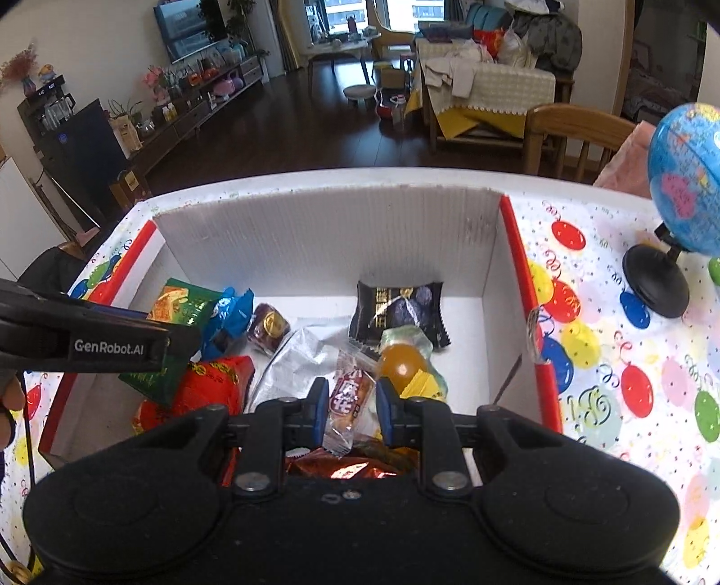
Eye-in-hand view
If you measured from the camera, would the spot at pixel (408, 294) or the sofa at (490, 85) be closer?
The spot at pixel (408, 294)
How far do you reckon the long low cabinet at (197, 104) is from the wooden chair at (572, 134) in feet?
10.4 ft
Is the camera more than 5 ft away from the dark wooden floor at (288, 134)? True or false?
True
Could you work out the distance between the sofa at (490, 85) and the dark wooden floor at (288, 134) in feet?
5.1 ft
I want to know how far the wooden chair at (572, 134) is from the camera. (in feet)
1.7 ft
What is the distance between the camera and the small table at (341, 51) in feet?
8.2 ft
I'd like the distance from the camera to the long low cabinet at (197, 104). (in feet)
8.2 ft
